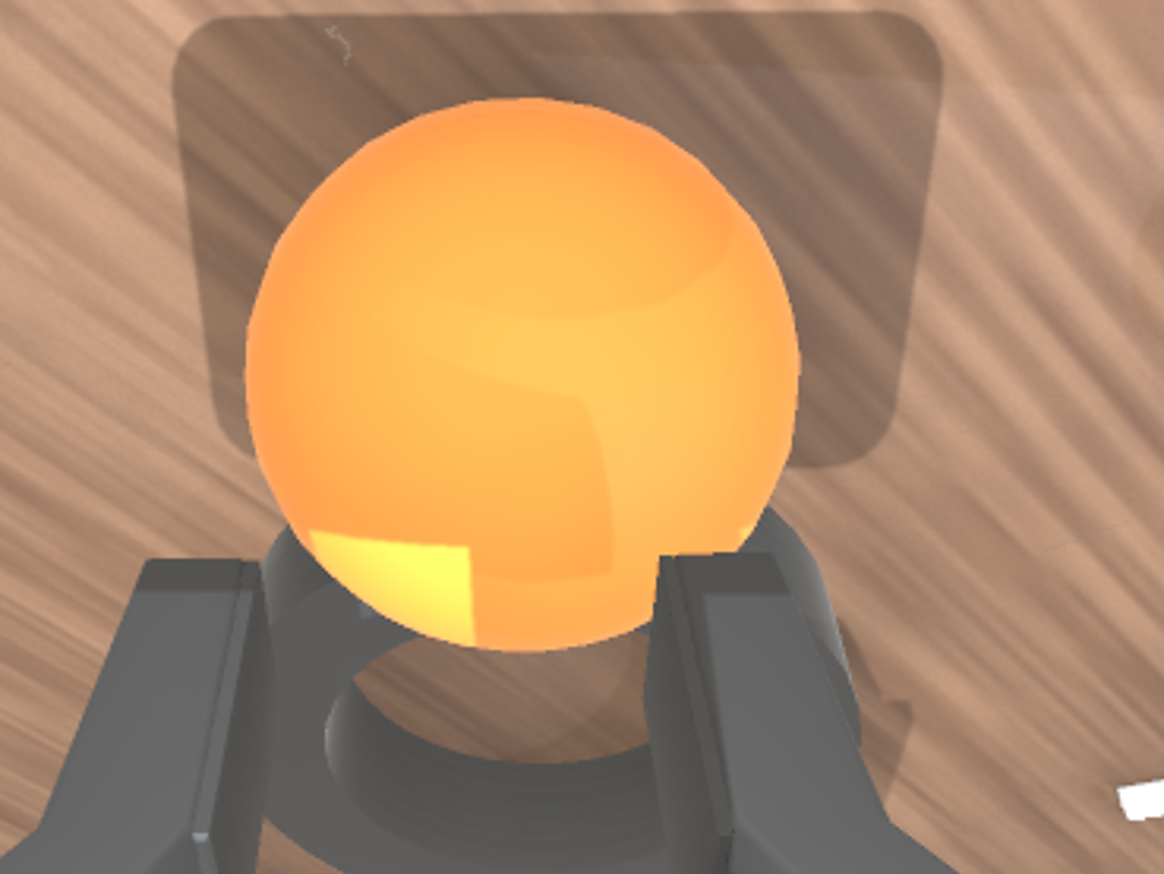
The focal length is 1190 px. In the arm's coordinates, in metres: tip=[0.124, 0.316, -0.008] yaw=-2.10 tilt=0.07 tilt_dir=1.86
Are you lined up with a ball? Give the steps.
Ball: at (518, 370)
Where the gripper would land: (465, 515)
Gap right in the image ≈ 0.005 m
Gap up in the image ≈ 0.013 m
Image right, in the arm's axes = (cos(yaw), sin(yaw)) = (cos(-2.10), sin(-2.10)) = (-0.505, -0.863)
Image up, in the arm's axes = (-sin(yaw), cos(yaw)) = (0.863, -0.505)
Move = gap right × image right + gap up × image up = 0.005 × (-0.505, -0.863) + 0.013 × (0.863, -0.505) = (0.009, -0.011) m
Target = tip + move = (0.124, 0.316) + (0.009, -0.011) = (0.133, 0.305) m
Length of the move = √(0.009² + (-0.011)²) = 0.014 m
Lined up (within 0.02 m)? 0.014 < 0.02, so yes
